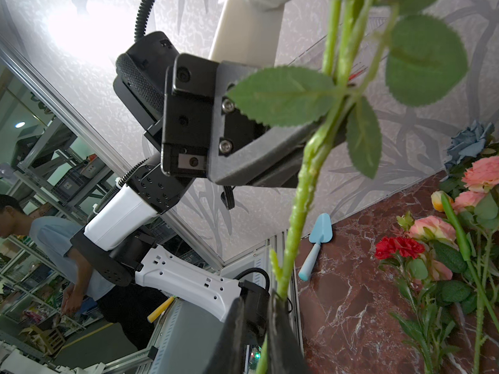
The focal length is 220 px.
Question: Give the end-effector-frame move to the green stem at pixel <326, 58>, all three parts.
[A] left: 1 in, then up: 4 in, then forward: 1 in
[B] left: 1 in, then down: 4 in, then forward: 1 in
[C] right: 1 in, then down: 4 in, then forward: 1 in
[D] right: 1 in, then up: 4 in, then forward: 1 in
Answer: D

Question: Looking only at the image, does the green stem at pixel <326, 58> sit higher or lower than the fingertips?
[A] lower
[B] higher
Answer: B

